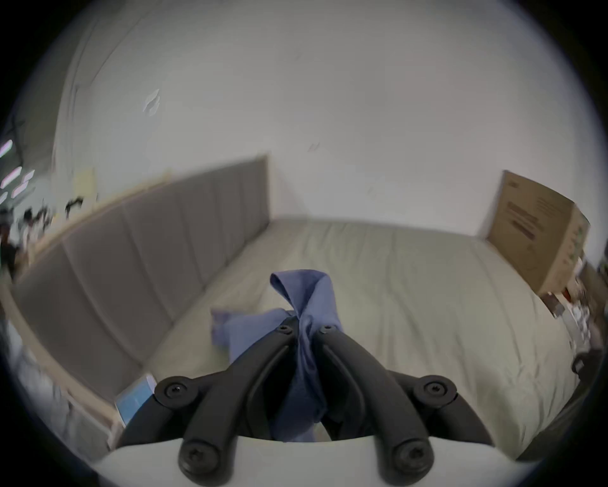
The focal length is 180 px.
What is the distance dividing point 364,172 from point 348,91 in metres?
0.446

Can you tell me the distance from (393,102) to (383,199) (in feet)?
1.776

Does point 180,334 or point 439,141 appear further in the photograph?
point 439,141

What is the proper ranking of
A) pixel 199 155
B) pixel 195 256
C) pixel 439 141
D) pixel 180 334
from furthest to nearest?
pixel 199 155
pixel 439 141
pixel 195 256
pixel 180 334

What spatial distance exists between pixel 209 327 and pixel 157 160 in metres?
1.479

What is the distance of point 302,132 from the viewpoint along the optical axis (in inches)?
32.93

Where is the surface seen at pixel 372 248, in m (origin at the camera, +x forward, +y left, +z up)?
(0.762, -0.301, -0.019)

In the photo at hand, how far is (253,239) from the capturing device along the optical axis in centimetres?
84.6

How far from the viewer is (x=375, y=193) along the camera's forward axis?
0.915m

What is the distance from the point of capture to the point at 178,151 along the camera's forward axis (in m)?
1.001

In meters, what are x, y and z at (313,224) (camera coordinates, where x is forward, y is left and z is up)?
(1.007, -0.049, 0.111)

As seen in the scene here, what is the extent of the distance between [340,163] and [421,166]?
452 mm

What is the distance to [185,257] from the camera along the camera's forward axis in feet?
1.430

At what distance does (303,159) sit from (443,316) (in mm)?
940

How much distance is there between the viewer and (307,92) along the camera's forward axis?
2.364ft

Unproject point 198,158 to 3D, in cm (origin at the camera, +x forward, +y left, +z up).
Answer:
(100.9, 72.4, 58.7)

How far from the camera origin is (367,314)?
1.476 feet

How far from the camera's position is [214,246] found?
0.567 metres

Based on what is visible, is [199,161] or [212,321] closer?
[212,321]

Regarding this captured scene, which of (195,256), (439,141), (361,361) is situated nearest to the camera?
(361,361)

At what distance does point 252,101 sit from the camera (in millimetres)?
784

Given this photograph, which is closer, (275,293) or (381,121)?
(275,293)

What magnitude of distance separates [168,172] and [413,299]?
5.559 ft
